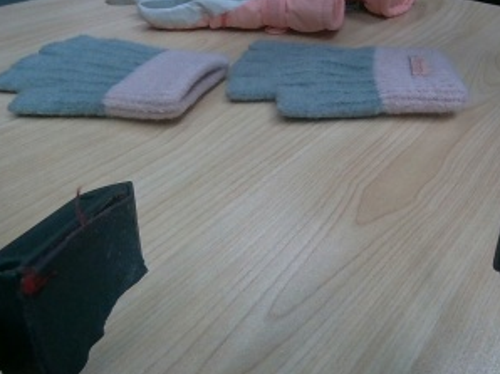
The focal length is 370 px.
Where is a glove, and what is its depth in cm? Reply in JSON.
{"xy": [89, 76], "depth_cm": 25.0}
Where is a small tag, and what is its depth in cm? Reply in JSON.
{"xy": [420, 69], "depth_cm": 24.7}
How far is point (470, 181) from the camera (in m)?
0.186
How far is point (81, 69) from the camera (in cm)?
26.0
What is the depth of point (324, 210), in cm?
17.2
